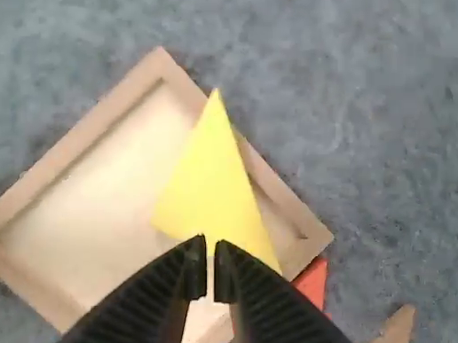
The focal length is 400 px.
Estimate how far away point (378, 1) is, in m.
0.202
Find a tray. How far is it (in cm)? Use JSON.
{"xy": [63, 154], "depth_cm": 19.3}
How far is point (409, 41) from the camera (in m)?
0.205
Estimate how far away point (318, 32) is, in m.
0.200
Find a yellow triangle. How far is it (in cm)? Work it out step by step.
Pixel: (210, 176)
Edges: (154, 212), (249, 180)
Size in pixels = √((249 - 154)² + (212 - 180)²) = 100 px
Physical size ≈ 4.9 cm
Distance = focal length × physical size / size in pixels = 400 × 4.9 / 100 = 19.6 cm
